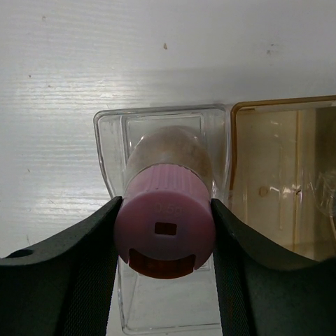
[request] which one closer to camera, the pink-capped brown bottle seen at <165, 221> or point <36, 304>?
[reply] point <36, 304>
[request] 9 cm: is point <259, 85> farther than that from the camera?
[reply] yes
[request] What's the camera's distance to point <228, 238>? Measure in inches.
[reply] 3.7 in
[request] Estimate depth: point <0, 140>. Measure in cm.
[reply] 22.7 cm
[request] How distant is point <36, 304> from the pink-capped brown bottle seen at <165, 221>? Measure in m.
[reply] 0.062 m
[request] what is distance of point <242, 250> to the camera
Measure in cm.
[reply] 7.8 cm
